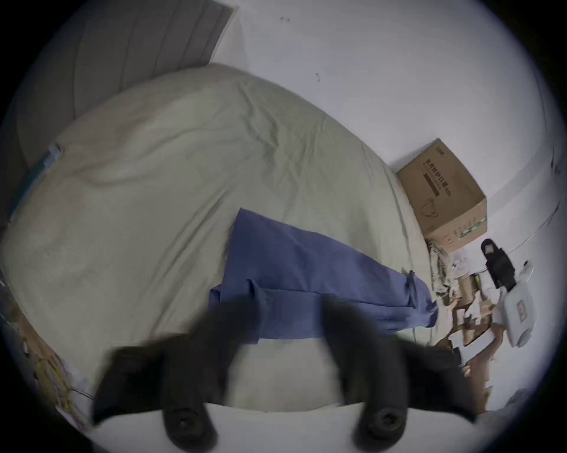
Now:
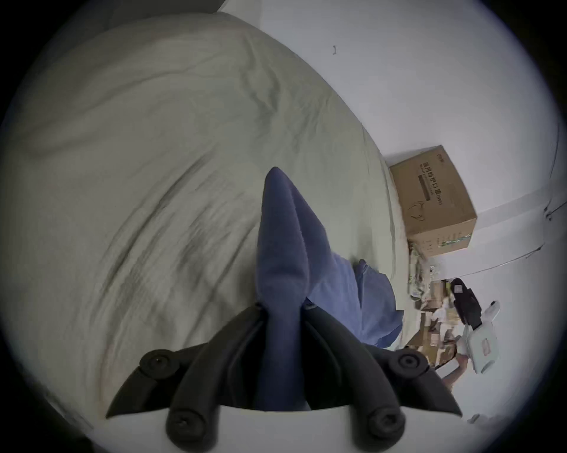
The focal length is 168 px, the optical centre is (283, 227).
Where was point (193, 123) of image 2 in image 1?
[218, 166]
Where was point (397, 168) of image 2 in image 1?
[403, 172]
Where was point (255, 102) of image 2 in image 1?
[260, 142]
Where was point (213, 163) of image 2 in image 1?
[237, 192]
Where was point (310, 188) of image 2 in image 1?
[314, 202]
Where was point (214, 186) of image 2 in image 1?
[240, 207]
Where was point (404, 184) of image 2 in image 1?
[412, 187]
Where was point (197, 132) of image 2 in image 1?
[222, 172]
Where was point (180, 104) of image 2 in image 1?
[206, 152]
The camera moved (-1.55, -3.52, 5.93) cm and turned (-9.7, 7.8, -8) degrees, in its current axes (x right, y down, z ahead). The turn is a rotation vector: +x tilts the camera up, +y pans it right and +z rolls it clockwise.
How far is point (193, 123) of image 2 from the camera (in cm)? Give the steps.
Match in image 1: (218, 166)
Lens distortion: too large to triangulate
Estimated depth ≈ 14.2 cm
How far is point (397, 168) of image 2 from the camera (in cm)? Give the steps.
Match in image 1: (403, 172)
Lens distortion: too large to triangulate
Estimated depth ≈ 104.1 cm
